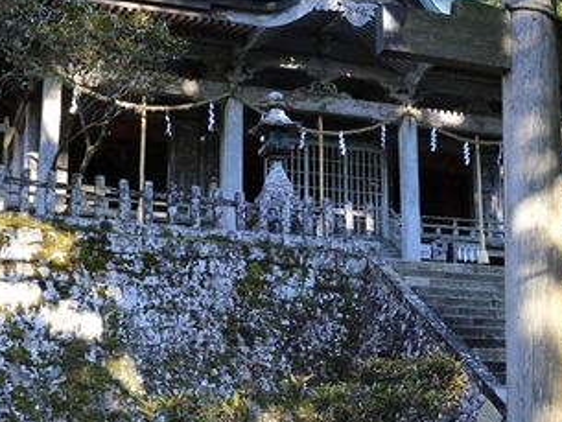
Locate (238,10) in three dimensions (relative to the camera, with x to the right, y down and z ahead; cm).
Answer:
(-61, -298, 1479)

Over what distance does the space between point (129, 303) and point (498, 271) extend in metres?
5.31

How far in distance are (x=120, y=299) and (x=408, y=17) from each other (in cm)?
634

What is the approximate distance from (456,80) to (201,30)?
8.08 meters

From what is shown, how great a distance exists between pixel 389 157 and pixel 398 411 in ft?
34.7

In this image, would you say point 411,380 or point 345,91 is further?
point 345,91

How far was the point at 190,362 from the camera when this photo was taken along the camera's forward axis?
1107 centimetres

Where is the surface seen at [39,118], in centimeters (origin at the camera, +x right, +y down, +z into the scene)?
(-374, -145, 1616)

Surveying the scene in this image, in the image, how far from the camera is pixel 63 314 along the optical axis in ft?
35.9

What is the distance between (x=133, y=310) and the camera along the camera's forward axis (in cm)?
1129

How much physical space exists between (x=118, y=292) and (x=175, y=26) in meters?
5.27

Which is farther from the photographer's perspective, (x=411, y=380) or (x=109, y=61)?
(x=109, y=61)

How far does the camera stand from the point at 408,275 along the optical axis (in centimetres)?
1281

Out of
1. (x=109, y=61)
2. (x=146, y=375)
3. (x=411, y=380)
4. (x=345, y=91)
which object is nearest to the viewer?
(x=411, y=380)

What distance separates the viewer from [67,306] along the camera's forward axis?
11.0 metres

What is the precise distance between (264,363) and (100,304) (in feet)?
6.29

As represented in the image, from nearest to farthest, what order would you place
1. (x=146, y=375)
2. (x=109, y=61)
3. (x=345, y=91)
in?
1. (x=146, y=375)
2. (x=109, y=61)
3. (x=345, y=91)

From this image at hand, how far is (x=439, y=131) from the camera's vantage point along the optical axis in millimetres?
17495

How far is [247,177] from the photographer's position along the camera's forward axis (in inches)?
729

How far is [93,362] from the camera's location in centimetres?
1072

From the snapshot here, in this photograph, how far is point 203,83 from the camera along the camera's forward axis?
51.4ft

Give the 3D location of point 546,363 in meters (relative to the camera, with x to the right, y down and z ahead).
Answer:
(1.55, 0.90, 5.61)

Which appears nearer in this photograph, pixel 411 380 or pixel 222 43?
pixel 411 380
